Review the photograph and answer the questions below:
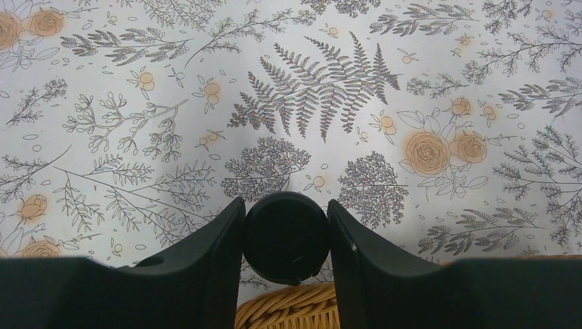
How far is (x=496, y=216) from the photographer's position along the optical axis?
0.25m

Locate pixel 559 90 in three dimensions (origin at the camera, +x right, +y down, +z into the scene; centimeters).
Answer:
(25.2, -7.3, 27.7)

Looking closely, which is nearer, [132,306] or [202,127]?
[132,306]

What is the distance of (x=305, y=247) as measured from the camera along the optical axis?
0.427 feet

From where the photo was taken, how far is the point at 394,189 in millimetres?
247

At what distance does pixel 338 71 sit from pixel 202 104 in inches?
4.86

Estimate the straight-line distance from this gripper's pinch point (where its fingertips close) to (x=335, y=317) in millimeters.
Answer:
74

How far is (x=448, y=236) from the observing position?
9.49 inches

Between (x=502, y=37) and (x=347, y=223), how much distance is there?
0.29 meters

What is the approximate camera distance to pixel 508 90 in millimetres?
273

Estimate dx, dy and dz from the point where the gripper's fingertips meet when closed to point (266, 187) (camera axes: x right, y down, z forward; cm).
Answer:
(-1.9, -0.3, 9.1)

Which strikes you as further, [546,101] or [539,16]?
[539,16]

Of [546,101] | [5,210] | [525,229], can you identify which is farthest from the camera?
[546,101]

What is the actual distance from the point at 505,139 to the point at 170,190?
0.29m

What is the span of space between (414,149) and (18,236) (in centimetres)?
32.2

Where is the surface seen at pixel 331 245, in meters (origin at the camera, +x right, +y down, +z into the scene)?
(0.018, 0.036, 0.135)

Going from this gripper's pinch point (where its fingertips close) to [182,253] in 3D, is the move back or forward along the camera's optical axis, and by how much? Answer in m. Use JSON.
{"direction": "back", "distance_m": 0.068}

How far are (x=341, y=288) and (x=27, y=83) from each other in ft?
0.99

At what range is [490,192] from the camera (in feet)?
0.82

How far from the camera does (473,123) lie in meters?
0.26

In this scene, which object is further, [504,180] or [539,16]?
[539,16]

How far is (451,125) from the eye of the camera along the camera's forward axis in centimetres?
26.2

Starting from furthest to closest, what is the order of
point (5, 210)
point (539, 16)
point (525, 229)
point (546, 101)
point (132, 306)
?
point (539, 16), point (546, 101), point (525, 229), point (5, 210), point (132, 306)

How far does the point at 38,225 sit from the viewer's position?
0.22 m

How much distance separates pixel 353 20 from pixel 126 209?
10.26 inches

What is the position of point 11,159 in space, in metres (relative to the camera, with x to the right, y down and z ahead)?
(-0.224, -0.007, 0.233)

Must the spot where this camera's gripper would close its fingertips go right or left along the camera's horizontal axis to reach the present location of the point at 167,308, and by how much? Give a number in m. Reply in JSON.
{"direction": "left", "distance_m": 0.021}
